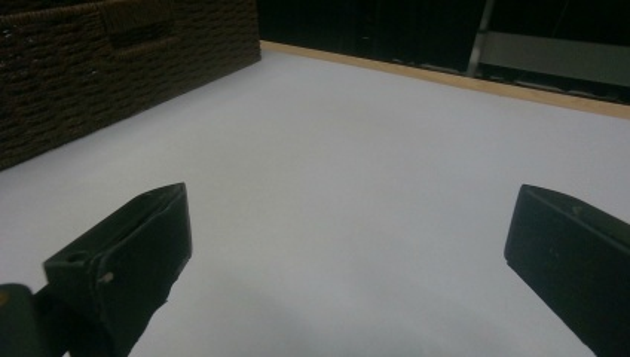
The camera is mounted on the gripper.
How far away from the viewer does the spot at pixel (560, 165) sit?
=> 29 centimetres
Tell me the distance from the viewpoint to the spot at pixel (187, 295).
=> 20 centimetres
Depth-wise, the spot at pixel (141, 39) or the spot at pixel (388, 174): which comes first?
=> The spot at pixel (388, 174)
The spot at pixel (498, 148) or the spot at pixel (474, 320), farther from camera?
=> The spot at pixel (498, 148)
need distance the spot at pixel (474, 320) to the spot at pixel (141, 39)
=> 42 centimetres
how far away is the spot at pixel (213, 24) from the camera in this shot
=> 43 centimetres
